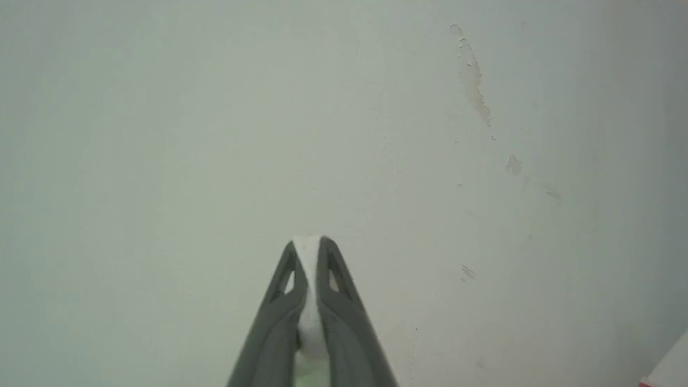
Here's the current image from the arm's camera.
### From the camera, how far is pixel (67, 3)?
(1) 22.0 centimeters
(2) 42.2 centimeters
1

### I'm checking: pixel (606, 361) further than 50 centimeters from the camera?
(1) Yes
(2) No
2

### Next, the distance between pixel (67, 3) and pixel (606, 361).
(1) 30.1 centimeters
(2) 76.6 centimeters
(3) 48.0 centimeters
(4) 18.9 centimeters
3

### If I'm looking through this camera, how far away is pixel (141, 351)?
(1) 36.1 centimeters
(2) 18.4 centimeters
2

